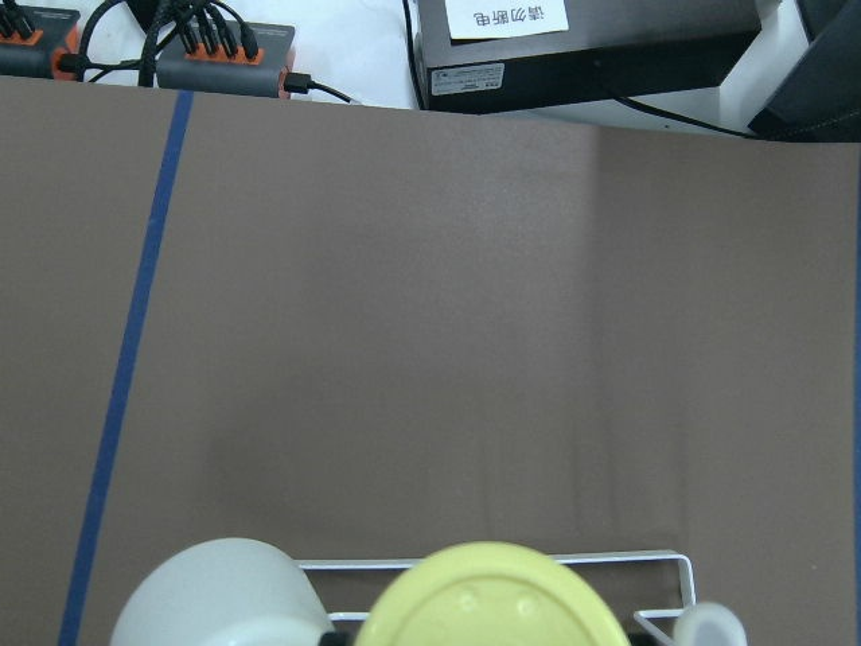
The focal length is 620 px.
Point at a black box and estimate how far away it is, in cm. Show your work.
Pixel: (628, 47)
Edge pixels: (417, 56), (739, 56)
Apparent span = 739 - 417 = 322 px
True span ≈ 22.8 cm
Distance = focal length · true span / apparent span = 620 · 22.8 / 322 = 43.9 cm
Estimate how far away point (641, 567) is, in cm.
31.8
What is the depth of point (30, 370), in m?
0.34
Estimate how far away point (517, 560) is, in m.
0.13
